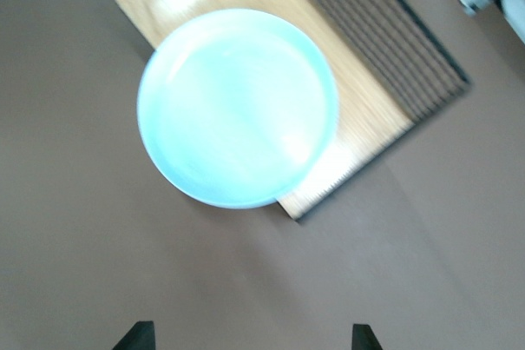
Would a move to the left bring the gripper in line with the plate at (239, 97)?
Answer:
yes
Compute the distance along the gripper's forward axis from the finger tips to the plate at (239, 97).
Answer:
around 7.1 in
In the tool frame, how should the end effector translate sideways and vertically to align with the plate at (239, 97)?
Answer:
1.0 in to the left; 5.9 in up
